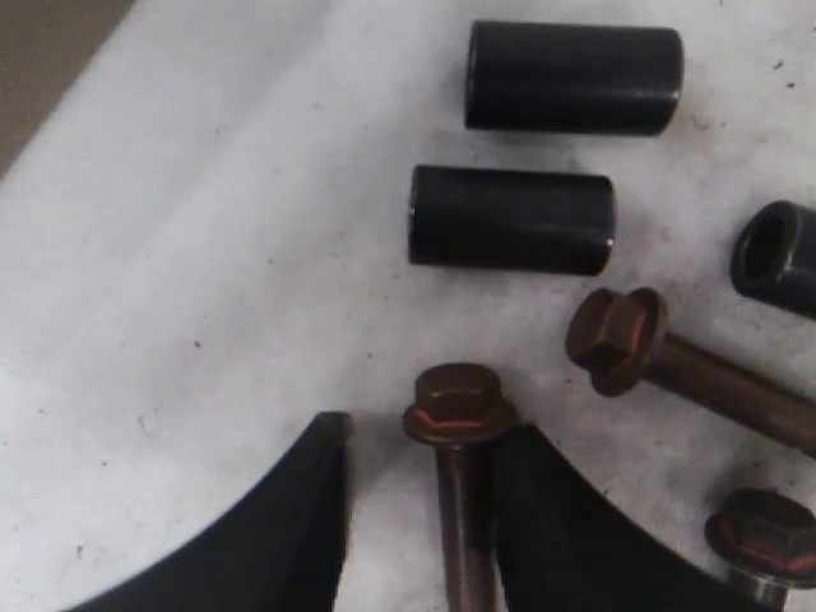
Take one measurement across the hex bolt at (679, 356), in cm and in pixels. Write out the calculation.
Real size ≈ 4.0 cm
Endpoints: (571, 325), (785, 388)
Size in the image = √((785 − 571)² + (388 − 325)²) = 223 px
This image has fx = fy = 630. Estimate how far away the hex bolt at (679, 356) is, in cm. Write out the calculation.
Depth = focal length × real size ÷ size in the image = 630 × 4.0 ÷ 223 = 11.3 cm
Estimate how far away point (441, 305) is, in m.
0.123
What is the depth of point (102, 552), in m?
0.132
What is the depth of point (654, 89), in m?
0.102
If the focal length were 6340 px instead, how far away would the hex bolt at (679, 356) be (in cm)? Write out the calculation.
Depth = focal length × real size ÷ size in the image = 6340 × 4.0 ÷ 223 = 113.7 cm
